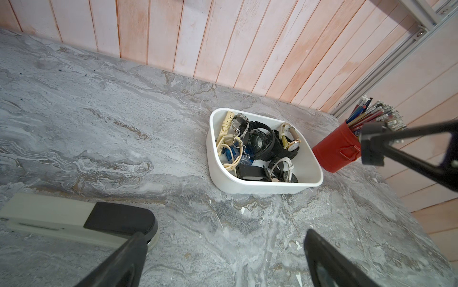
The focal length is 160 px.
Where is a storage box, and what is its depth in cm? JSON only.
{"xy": [307, 171], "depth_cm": 35.4}
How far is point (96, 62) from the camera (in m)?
0.358
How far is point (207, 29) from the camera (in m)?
0.421
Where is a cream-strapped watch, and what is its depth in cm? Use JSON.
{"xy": [291, 146], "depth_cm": 35.0}
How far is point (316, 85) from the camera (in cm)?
62.3
